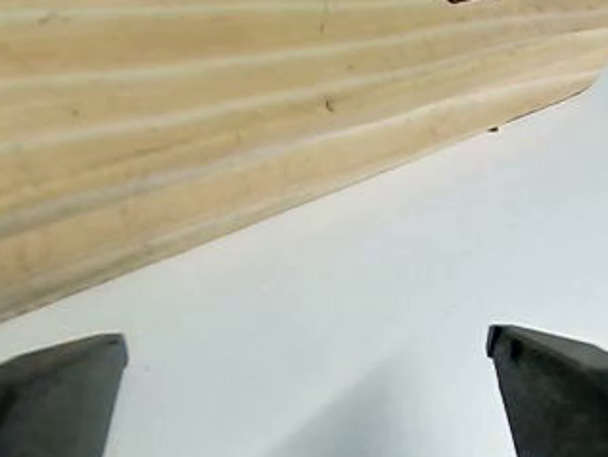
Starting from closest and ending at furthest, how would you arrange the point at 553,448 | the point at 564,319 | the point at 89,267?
the point at 553,448
the point at 89,267
the point at 564,319

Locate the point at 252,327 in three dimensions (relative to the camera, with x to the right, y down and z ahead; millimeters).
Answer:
(-11, 21, 120)

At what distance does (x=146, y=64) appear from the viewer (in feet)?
0.369

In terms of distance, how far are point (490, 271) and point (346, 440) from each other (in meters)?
0.065

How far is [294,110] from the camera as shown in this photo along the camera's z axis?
0.395 feet

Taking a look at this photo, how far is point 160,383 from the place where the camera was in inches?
4.22

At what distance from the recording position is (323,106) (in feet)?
0.407

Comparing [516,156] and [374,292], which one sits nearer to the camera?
[374,292]

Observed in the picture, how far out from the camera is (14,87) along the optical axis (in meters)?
0.098

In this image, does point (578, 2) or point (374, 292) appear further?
point (578, 2)

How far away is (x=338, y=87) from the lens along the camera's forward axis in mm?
129

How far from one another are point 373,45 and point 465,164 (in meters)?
0.051

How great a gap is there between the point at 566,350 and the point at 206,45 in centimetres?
8.9

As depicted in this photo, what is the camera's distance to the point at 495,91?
170mm

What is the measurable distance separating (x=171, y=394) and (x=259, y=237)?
1.67 inches

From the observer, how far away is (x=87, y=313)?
0.365 ft

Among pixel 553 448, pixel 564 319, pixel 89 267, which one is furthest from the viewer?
pixel 564 319

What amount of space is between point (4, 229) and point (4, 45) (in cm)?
3.4

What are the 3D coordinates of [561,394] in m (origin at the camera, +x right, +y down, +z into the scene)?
(0.035, 0.022, 0.075)

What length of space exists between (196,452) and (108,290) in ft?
0.118

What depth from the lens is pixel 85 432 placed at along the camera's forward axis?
81 mm

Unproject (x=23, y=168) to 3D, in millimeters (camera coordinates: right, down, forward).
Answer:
(-42, -9, 91)

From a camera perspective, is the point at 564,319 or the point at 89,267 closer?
the point at 89,267
